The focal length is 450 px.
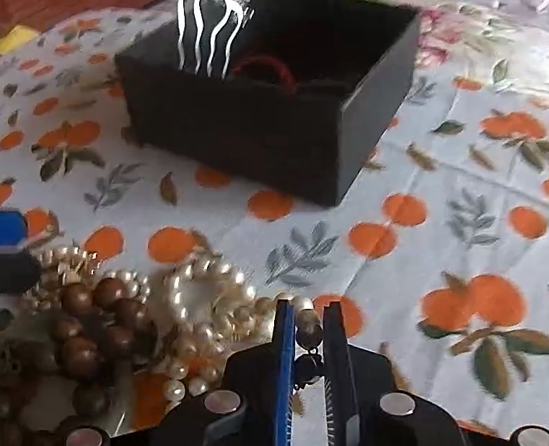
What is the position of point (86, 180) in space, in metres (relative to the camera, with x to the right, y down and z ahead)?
(-0.104, -0.023, 0.230)

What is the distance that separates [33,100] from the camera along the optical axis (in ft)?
0.979

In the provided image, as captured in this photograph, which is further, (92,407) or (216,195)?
(216,195)

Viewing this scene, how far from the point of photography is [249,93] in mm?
178

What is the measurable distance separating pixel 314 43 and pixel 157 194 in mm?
143

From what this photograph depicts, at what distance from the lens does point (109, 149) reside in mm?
247

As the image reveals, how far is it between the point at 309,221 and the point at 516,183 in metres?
0.114

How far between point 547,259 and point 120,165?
224 mm

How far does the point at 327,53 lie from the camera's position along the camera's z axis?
0.271m

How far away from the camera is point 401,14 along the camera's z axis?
23.4 centimetres

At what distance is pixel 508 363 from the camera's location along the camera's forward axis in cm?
14.5

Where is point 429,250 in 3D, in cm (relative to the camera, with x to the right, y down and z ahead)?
(6.7, 1.2, 18.5)

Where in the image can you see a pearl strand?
(308, 354)

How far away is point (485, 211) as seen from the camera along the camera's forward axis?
0.647 ft

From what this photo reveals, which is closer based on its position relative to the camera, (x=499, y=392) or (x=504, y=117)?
(x=499, y=392)

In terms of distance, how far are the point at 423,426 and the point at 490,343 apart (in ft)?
0.324

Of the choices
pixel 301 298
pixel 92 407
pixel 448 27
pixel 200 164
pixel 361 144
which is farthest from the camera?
pixel 448 27

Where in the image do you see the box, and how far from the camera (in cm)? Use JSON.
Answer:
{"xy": [268, 109], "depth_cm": 17.9}

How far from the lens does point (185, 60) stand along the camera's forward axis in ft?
0.804
